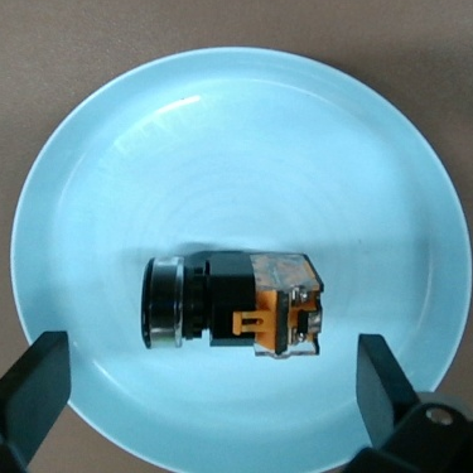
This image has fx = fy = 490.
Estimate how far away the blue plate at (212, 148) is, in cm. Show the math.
Actual size ≈ 18.5 cm
Edges: (11, 260), (469, 260)
Size in pixels = 469 − 11 = 458 px
Depth = focal length × actual size / size in pixels = 490 × 18.5 / 458 = 19.8 cm
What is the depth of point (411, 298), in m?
0.203
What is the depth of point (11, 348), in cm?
23.2
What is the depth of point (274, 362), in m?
0.217
